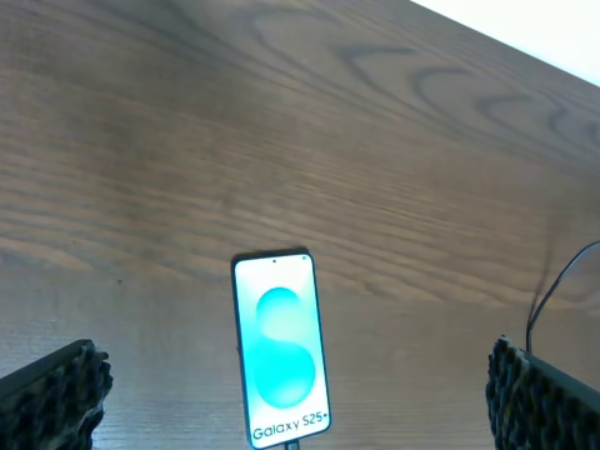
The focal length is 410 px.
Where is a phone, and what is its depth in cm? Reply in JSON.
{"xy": [278, 313], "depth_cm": 35.1}
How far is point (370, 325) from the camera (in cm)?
39.7
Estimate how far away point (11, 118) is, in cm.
29.5
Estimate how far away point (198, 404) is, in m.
0.321
